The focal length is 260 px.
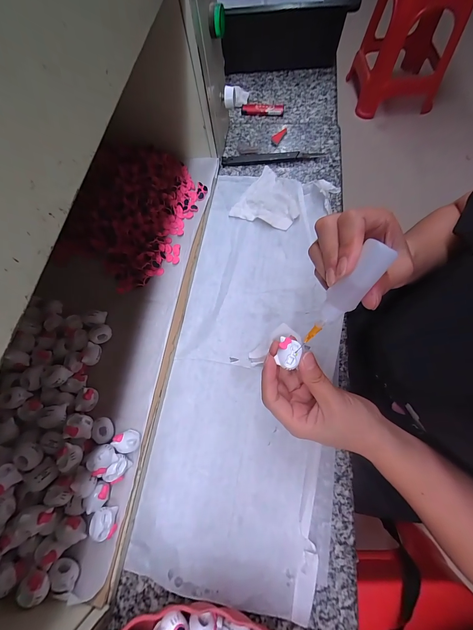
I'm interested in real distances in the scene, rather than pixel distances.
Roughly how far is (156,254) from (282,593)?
0.38 metres

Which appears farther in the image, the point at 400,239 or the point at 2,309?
the point at 400,239

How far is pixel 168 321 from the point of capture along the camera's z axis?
322 millimetres

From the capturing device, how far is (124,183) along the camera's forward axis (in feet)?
1.22

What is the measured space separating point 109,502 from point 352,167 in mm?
1819

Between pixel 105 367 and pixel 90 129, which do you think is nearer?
pixel 90 129

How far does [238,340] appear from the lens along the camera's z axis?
0.32m

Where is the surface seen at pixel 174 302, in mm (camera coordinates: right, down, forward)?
(-79, -15, 329)

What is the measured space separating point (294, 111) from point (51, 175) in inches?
19.68

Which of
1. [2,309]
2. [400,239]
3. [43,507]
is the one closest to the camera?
[2,309]

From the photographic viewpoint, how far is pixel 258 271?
355 mm

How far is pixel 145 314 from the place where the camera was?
33.3 centimetres

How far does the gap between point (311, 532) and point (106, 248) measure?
0.41 metres

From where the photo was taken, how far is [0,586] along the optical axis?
0.703 feet

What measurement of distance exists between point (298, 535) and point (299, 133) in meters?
0.56

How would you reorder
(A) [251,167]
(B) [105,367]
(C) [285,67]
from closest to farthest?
1. (B) [105,367]
2. (A) [251,167]
3. (C) [285,67]

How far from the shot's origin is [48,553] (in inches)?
9.26

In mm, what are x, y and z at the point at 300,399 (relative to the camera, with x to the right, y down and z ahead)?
(60, 79, 243)

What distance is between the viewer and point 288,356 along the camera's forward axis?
217 mm

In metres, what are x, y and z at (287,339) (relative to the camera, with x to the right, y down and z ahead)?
(0.044, 0.021, 0.223)

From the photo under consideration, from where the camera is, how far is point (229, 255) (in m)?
0.37

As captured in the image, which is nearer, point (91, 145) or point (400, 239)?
point (91, 145)

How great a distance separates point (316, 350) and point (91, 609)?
320 mm
